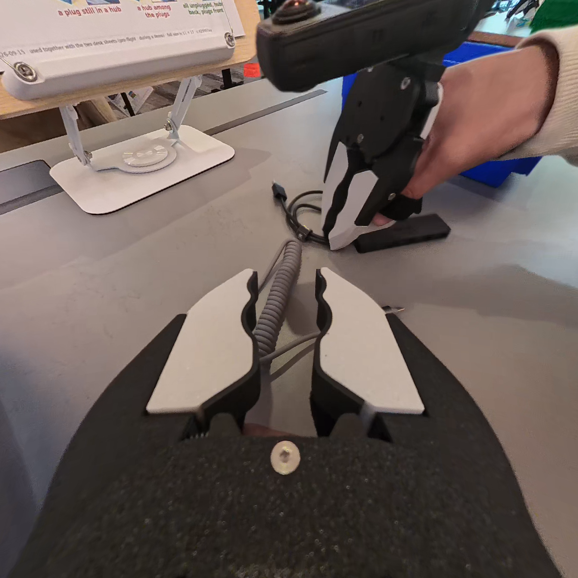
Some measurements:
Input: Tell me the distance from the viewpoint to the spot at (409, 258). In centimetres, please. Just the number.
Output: 25
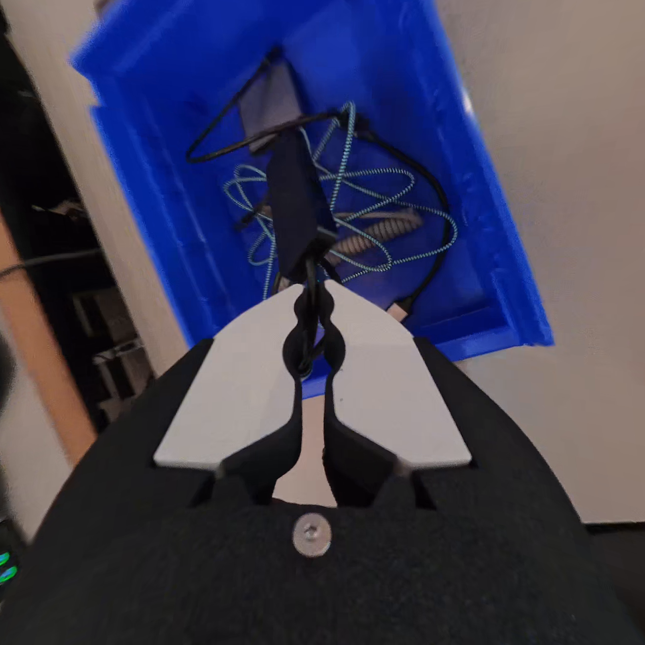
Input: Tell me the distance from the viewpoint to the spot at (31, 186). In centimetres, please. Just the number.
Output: 42
